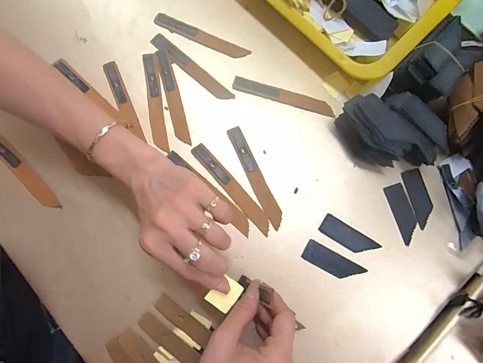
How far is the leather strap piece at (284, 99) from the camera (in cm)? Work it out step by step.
Edge pixels: (233, 82), (333, 110)
True size ≈ 12.5 cm
Size in pixels = √((333 − 233)² + (110 − 82)²) = 104 px
Focal length ≈ 290 px
Depth = focal length × true size ÷ size in pixels = 290 × 12.5 ÷ 104 = 34.9 cm
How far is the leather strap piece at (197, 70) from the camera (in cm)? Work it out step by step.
Edge pixels: (153, 37), (228, 99)
True size ≈ 11.8 cm
Size in pixels = √((228 − 153)² + (99 − 37)²) = 97 px
Depth = focal length × true size ÷ size in pixels = 290 × 11.8 ÷ 97 = 35.3 cm
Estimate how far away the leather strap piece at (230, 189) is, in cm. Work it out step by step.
Edge pixels: (194, 146), (269, 230)
True size ≈ 12.5 cm
Size in pixels = √((269 − 194)² + (230 − 146)²) = 113 px
Depth = focal length × true size ÷ size in pixels = 290 × 12.5 ÷ 113 = 32.1 cm
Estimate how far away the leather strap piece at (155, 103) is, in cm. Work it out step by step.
Edge pixels: (148, 54), (161, 150)
True size ≈ 11.5 cm
Size in pixels = √((161 − 148)² + (150 − 54)²) = 97 px
Depth = focal length × true size ÷ size in pixels = 290 × 11.5 ÷ 97 = 34.4 cm
